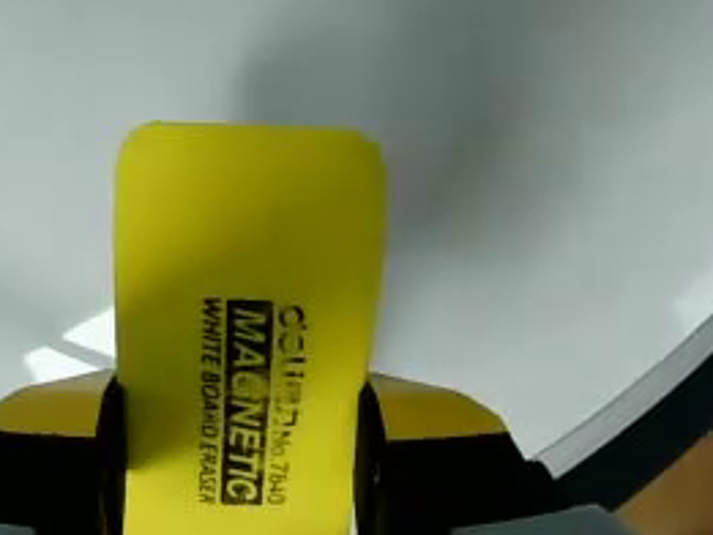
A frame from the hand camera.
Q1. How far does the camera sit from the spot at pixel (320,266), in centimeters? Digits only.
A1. 9.8

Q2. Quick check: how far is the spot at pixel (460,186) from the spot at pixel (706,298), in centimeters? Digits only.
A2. 13.4

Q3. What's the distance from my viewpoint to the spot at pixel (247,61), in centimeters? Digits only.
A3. 17.8

